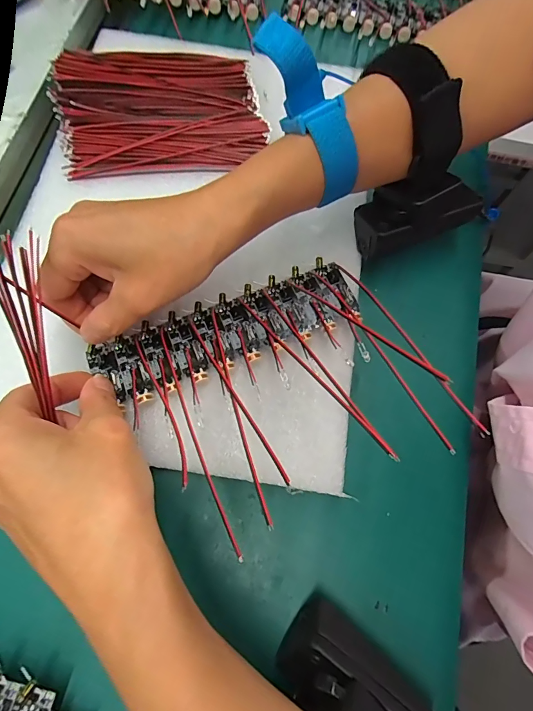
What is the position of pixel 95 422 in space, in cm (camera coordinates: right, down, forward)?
(-7.1, 2.8, 16.1)

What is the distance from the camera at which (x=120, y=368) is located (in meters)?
0.215

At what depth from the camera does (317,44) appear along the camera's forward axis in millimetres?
330

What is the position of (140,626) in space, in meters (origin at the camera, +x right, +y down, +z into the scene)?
(-0.041, 0.088, 0.126)

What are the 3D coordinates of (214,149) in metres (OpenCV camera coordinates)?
(-0.036, -0.140, 0.263)

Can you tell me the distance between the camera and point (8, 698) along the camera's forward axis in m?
0.163

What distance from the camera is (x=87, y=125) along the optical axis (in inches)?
10.23

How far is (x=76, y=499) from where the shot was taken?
0.448 ft

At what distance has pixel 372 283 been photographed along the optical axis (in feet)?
0.821

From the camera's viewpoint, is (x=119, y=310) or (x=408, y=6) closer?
(x=119, y=310)

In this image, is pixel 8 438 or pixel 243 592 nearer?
pixel 8 438

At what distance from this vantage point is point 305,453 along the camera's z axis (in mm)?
208

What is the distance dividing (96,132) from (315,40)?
21.0cm

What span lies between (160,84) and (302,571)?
1.045 feet

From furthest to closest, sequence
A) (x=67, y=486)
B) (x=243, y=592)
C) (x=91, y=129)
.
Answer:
(x=91, y=129)
(x=243, y=592)
(x=67, y=486)

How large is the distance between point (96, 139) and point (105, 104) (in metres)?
0.025

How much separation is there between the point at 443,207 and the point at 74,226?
19.1 cm

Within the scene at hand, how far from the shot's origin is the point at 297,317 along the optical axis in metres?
0.227

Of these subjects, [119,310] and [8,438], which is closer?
[8,438]

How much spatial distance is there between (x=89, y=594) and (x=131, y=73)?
0.310m

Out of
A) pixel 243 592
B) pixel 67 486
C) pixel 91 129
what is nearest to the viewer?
pixel 67 486

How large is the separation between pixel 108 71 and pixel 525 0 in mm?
247

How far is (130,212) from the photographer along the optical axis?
0.171m
